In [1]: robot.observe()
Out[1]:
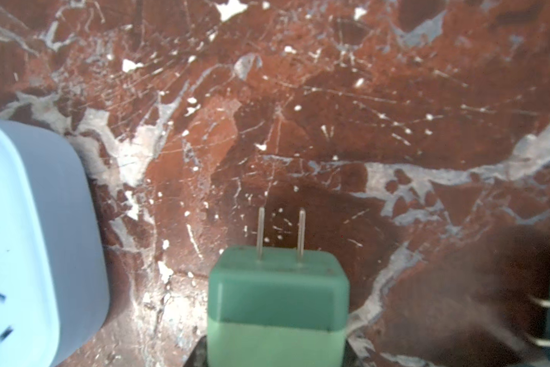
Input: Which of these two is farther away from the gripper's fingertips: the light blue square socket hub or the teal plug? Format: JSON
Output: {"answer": "light blue square socket hub"}
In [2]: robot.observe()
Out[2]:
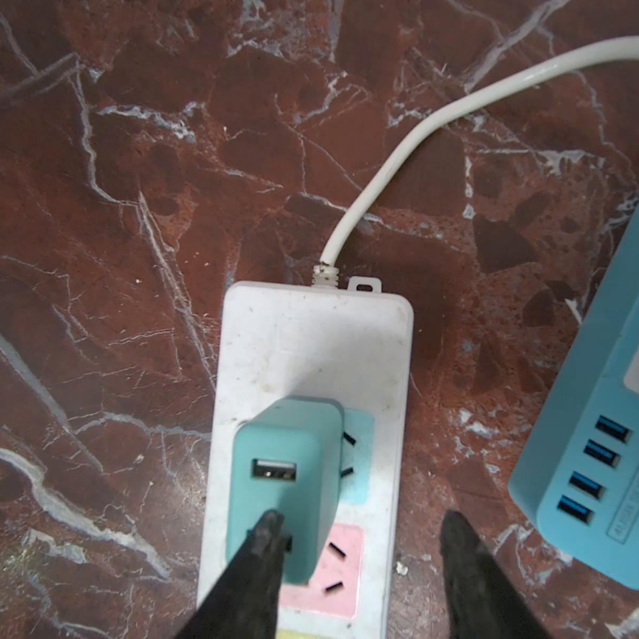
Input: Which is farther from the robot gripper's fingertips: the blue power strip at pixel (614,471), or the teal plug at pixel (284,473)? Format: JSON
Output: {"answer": "blue power strip"}
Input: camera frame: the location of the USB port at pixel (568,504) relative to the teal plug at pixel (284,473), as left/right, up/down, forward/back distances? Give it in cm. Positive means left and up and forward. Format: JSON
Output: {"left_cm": -10.0, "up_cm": -2.6, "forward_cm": 3.8}
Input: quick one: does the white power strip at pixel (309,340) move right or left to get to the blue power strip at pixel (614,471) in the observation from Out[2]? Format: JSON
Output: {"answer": "right"}
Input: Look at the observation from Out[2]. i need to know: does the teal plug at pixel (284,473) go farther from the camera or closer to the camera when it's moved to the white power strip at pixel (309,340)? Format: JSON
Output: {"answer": "farther"}
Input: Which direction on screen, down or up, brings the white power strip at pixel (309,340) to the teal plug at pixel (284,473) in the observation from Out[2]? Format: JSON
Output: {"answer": "down"}
